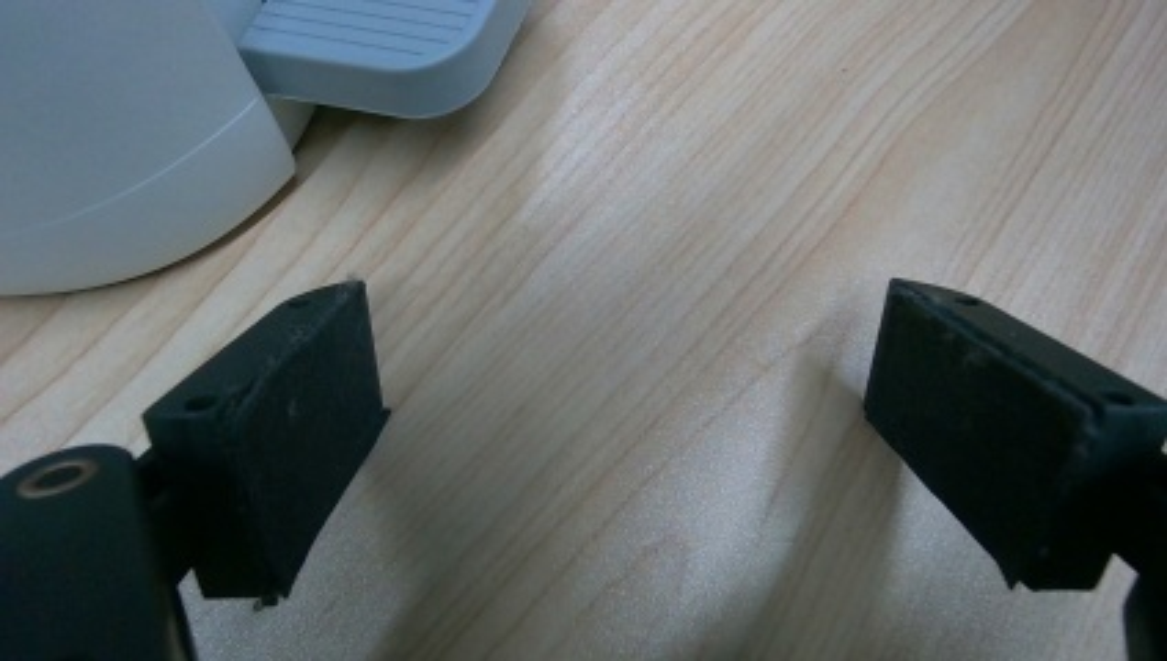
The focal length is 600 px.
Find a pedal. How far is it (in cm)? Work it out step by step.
Location: (381, 48)
Endpoints: (246, 59), (502, 59)
Span in the image = 502 - 246 = 256 px
Actual span: about 3.9 cm
Distance = focal length * actual span / span in the image = 600 * 3.9 / 256 = 9.1 cm
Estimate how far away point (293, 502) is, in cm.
6.6
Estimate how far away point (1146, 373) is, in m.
0.103
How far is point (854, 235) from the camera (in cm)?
11.4
